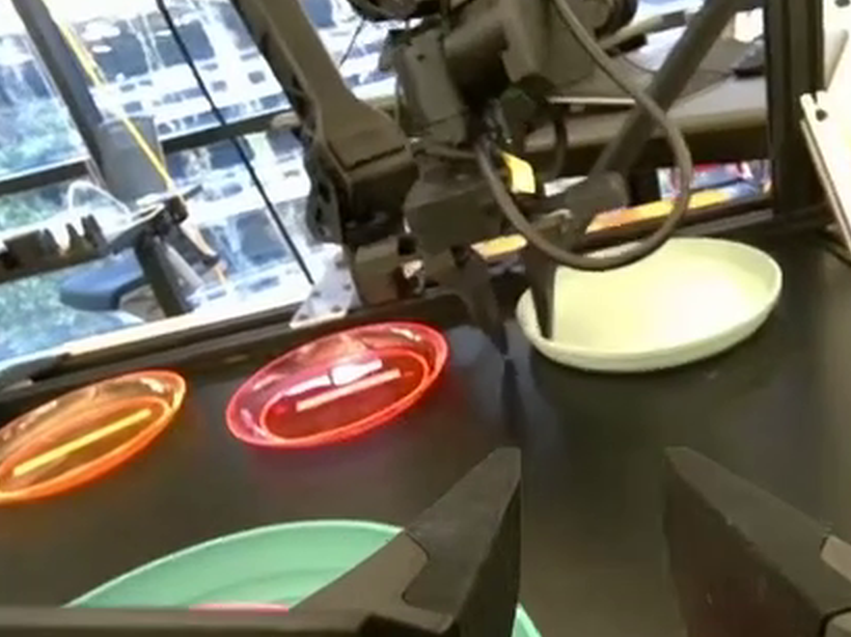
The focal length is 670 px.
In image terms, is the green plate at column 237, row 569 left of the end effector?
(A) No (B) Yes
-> (B)
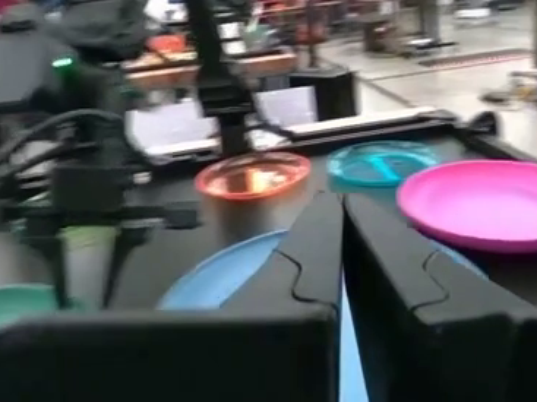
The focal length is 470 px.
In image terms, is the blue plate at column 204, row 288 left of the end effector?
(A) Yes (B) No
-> (A)
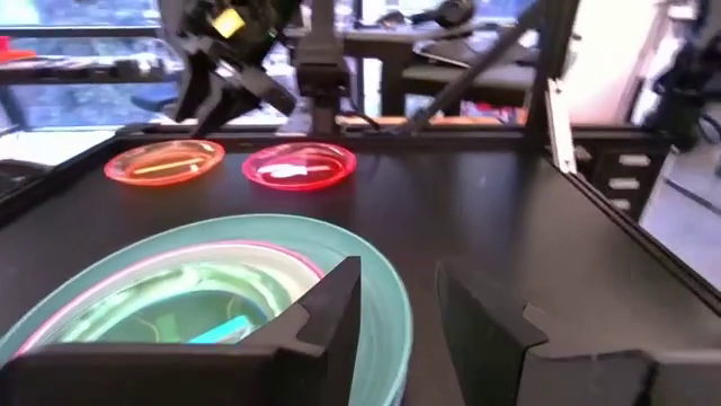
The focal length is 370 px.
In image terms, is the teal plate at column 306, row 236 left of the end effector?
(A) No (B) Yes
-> (B)
